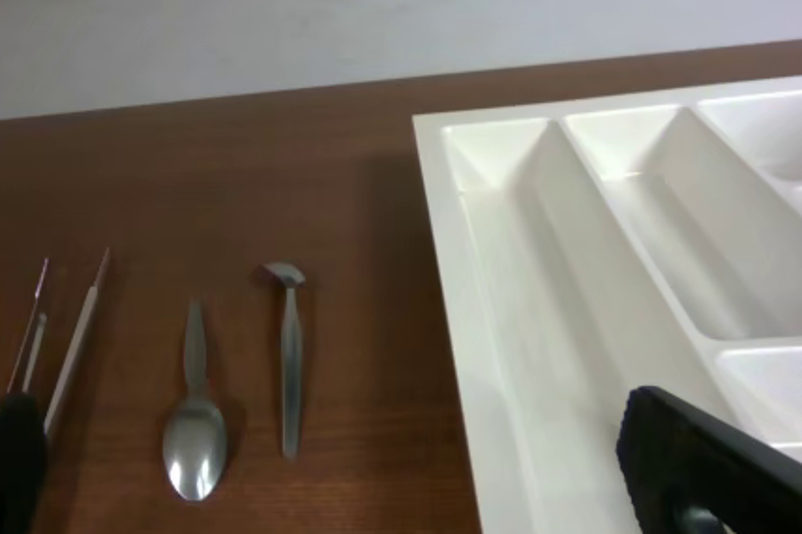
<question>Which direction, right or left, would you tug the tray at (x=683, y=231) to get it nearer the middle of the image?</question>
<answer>Left.</answer>
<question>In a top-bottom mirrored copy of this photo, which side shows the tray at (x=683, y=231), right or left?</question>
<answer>Right.</answer>
